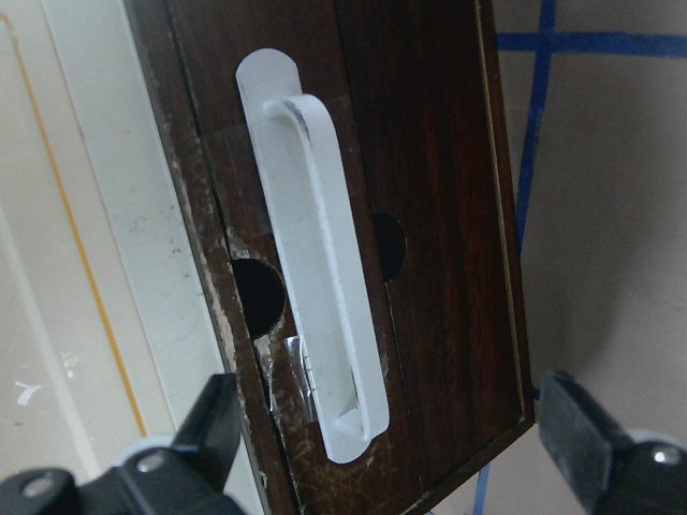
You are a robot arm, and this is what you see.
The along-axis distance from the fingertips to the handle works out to 8.4 cm.
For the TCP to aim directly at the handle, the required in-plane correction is 3.0 cm to the left and 0.5 cm up.
